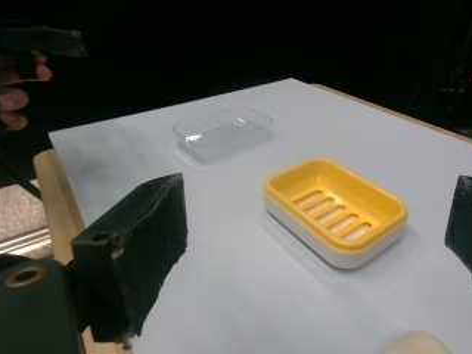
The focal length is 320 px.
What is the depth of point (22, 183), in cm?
41.6
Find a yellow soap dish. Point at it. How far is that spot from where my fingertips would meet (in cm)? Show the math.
Where the fingertips would meet: pixel (309, 195), depth: about 11.2 cm
Yellow soap dish: pixel (339, 213), depth: about 33.6 cm
Forward = object depth - fingertip depth = 33.6 - 11.2 = 22.4 cm
Right of the fingertips: about 5.0 cm
Down from the fingertips: about 3.2 cm
Distance = sqrt(forward^2 + right^2 + down^2) = sqrt(22.4^2 + 5.0^2 + 3.2^2) = 23.2 cm
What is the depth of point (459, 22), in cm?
164.9
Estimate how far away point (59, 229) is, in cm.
32.7
